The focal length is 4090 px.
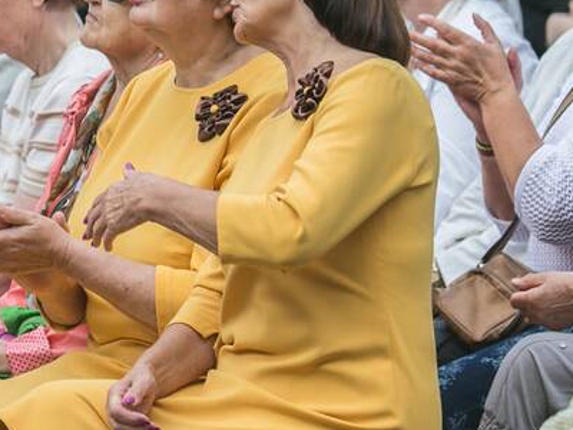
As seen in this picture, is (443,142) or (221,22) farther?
(443,142)

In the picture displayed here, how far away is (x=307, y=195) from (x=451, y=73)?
2.13 metres

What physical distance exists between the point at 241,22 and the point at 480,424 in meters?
1.17

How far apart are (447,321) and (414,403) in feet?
5.48

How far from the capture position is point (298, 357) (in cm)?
787

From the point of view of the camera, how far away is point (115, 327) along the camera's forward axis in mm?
9196

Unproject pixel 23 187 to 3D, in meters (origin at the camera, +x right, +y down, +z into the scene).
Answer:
(-0.68, -0.07, 10.55)

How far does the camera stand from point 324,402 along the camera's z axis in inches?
309

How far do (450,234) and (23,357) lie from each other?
1.57 meters

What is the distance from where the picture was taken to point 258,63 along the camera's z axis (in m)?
9.01

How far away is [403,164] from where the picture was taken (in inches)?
302

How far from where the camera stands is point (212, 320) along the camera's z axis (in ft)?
27.1

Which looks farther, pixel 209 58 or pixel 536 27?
pixel 536 27

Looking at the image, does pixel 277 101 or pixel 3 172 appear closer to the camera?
pixel 277 101

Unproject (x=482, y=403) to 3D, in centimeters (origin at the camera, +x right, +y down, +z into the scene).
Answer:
(43, 42, 913)

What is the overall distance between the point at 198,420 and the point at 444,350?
172 cm

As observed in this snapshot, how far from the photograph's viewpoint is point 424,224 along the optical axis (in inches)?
310

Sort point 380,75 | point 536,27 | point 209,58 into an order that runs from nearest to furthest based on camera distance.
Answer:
point 380,75 → point 209,58 → point 536,27

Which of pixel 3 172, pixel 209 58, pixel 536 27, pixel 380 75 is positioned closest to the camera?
pixel 380 75

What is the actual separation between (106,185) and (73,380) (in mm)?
1116

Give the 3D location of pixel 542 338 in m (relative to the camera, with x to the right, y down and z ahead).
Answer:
(0.54, 0.26, 8.63)

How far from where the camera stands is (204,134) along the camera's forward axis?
8.84m

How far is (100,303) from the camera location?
923 cm
